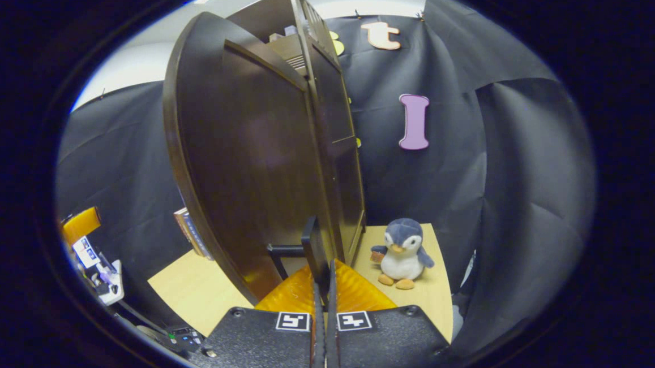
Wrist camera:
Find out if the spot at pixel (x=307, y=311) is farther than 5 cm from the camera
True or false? True
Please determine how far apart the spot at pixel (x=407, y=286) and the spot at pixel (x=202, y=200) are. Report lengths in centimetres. 53.3 cm
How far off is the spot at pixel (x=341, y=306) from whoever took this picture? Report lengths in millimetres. 74 mm
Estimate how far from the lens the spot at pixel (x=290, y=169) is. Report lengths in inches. 7.9 in
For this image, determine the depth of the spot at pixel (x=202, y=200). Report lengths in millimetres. 84 mm
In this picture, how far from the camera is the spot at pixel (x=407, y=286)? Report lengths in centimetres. 39.5 cm
